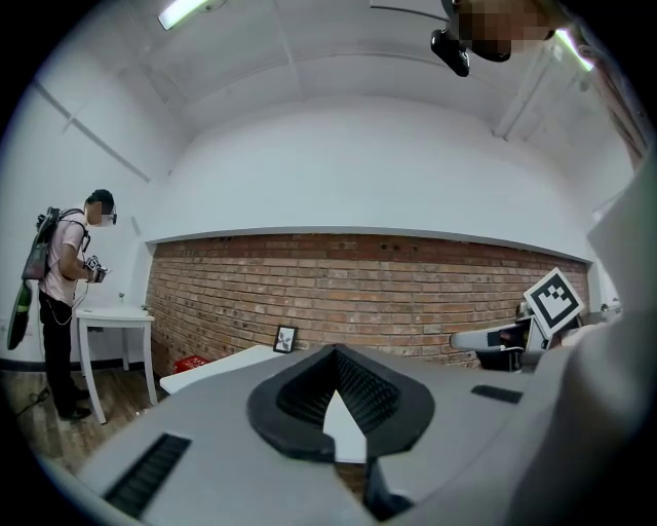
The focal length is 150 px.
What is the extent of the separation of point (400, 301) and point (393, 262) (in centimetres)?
22.0

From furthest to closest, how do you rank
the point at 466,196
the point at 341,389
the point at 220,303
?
1. the point at 220,303
2. the point at 466,196
3. the point at 341,389

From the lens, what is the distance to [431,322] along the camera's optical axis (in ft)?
2.390

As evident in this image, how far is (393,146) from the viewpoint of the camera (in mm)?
870

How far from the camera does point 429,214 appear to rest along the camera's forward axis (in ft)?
2.405

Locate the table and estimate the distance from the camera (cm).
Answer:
(205, 370), 39.6 cm

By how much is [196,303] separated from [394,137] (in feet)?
6.295

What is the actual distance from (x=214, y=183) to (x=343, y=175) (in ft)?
3.510

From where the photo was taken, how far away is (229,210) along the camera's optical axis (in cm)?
91.4

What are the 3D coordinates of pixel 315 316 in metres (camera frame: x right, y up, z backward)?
(-0.082, -0.286, -0.817)

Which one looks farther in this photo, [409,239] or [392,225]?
[409,239]

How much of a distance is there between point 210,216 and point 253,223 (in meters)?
0.420

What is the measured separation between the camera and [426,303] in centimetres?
75.8

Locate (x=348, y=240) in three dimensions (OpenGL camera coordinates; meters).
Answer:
(0.105, 0.140, -0.901)

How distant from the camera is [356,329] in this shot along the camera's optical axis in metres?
0.775

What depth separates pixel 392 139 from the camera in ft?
2.914

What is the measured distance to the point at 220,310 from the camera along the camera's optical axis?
2.936ft

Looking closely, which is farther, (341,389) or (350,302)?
(350,302)
